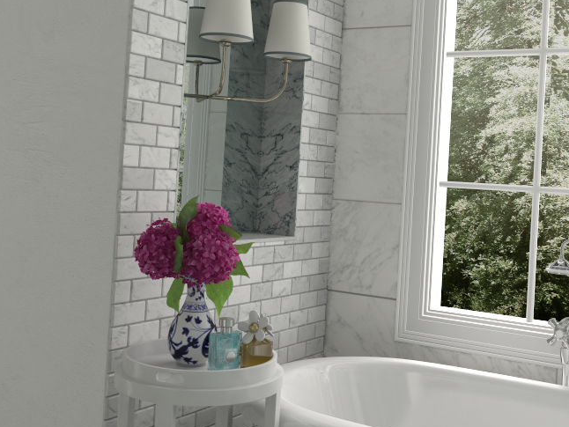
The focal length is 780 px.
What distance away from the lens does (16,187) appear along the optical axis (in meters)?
2.58

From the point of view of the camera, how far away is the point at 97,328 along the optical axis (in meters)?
2.38

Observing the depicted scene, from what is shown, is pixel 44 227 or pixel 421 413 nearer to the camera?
pixel 44 227

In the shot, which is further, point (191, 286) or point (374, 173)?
point (374, 173)

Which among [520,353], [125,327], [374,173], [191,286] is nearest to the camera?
[191,286]

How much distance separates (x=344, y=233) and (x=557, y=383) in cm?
103

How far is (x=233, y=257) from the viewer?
213 cm

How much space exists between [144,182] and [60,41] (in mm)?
527

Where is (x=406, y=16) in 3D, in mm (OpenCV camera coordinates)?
(497, -805, 3116)

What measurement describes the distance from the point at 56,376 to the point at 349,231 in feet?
4.33

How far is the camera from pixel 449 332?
3029 millimetres

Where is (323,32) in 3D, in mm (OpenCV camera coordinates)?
(160, -745, 3166)

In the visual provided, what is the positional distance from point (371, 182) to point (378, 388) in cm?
86

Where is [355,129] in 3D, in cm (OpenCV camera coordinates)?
(30, -35, 325)

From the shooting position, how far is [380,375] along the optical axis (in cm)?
281

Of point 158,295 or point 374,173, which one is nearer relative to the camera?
point 158,295

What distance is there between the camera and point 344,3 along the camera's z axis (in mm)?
3277

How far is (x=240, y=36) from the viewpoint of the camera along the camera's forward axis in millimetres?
2536

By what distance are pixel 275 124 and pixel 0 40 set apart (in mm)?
1057

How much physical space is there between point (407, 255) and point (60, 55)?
1.51m

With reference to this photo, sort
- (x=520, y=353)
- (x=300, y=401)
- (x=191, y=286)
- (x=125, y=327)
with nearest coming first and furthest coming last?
(x=191, y=286), (x=125, y=327), (x=300, y=401), (x=520, y=353)

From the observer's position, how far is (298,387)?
263 centimetres

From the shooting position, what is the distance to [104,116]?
2361 mm
